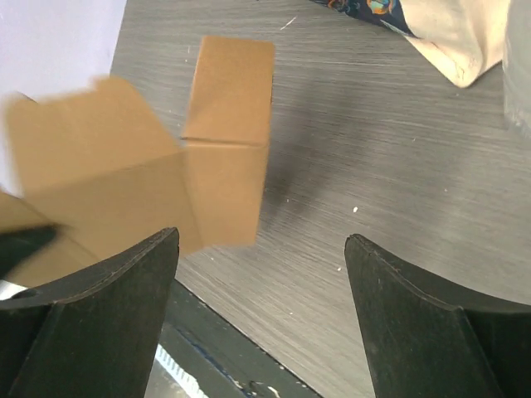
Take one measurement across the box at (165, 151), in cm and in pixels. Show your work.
Actual size ≈ 13.5 cm
Opposite edges: (19, 180), (268, 132)
Apparent size = √((268 − 19)² + (180 − 132)²) = 254 px
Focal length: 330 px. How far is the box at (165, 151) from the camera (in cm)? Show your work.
Distance = focal length × actual size ÷ apparent size = 330 × 13.5 ÷ 254 = 17.5 cm
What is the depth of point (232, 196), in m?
0.221
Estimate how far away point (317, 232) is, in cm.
34.4
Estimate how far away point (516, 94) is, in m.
0.225
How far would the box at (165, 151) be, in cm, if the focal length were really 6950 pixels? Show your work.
Distance = focal length × actual size ÷ apparent size = 6950 × 13.5 ÷ 254 = 369.4 cm
